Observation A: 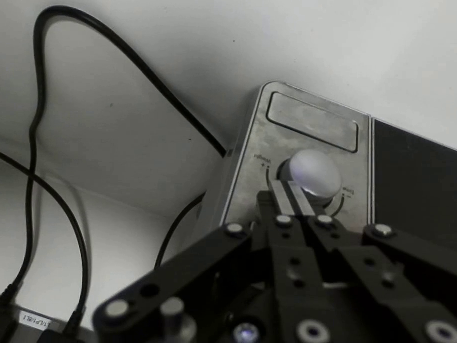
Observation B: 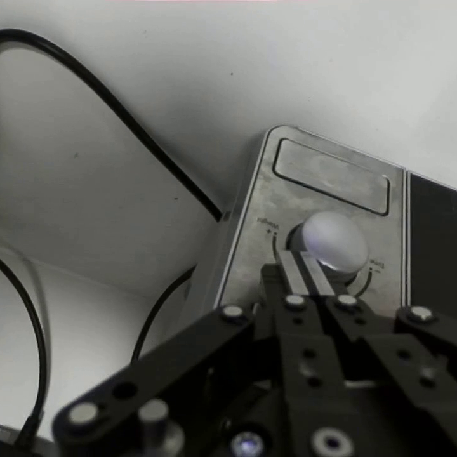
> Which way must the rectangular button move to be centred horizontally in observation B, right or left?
left
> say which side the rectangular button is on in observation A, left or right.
right
